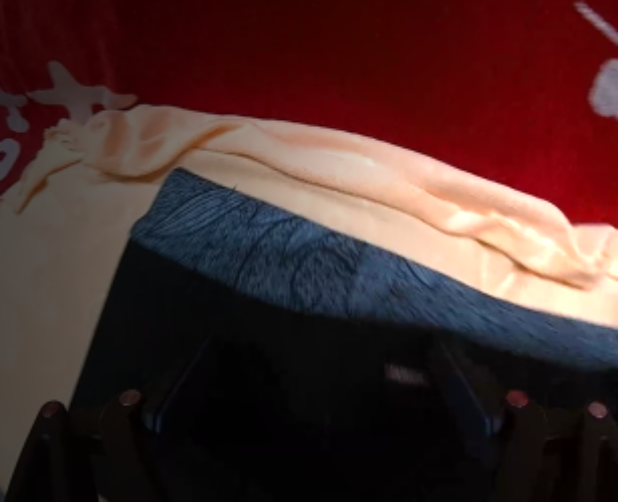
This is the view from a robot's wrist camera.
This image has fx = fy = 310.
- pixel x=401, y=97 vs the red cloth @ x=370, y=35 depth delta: 0.023 meters
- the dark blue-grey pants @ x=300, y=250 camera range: 0.176 meters
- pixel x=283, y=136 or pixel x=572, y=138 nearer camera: pixel x=572, y=138
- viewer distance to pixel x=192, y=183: 0.188 meters
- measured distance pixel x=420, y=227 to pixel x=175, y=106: 0.187 meters
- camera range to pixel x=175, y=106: 0.188 meters
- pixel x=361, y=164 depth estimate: 0.179 meters
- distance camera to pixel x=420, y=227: 0.176 meters
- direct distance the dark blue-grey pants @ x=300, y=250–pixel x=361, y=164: 0.063 meters
